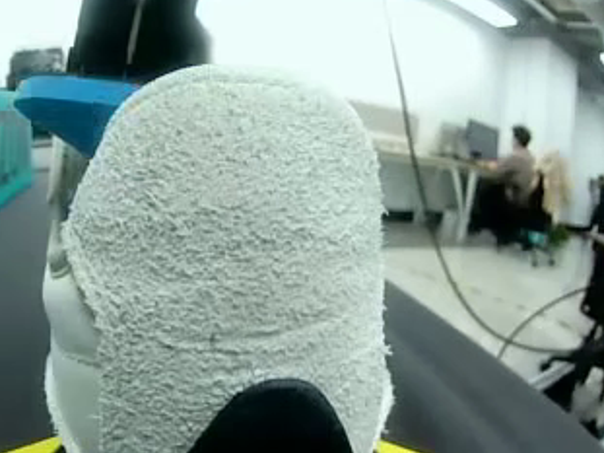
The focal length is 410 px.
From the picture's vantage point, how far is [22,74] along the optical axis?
2.07 metres

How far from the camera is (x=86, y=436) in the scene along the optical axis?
0.07m

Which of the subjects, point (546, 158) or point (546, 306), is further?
point (546, 158)

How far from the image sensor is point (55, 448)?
77 millimetres

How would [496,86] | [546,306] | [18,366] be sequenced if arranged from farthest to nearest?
[496,86]
[546,306]
[18,366]

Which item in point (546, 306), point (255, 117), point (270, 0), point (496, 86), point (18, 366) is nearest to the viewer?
point (255, 117)

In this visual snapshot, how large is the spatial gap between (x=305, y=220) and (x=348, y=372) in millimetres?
28

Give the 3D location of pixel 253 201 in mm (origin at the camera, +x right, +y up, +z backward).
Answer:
(-8, 4, -65)

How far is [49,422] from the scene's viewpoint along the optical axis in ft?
0.40

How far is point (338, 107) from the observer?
0.240 ft

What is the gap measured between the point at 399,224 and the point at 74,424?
4001 mm

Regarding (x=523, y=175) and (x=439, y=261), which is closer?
(x=439, y=261)

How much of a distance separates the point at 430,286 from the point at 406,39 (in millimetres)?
2521

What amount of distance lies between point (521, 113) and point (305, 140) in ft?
17.03

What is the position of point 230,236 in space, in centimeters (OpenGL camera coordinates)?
(-1.1, -0.2, -6.4)

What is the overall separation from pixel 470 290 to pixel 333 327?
9.095ft

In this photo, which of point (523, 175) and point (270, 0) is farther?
point (523, 175)

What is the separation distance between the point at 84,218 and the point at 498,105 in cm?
521.4

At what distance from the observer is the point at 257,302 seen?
0.215 ft

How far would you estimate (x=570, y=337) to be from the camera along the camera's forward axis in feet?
6.79

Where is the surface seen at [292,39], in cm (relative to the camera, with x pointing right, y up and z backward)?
(-1.8, 156.9, -321.0)

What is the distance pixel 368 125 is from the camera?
3.71 m

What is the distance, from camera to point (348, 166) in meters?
0.07
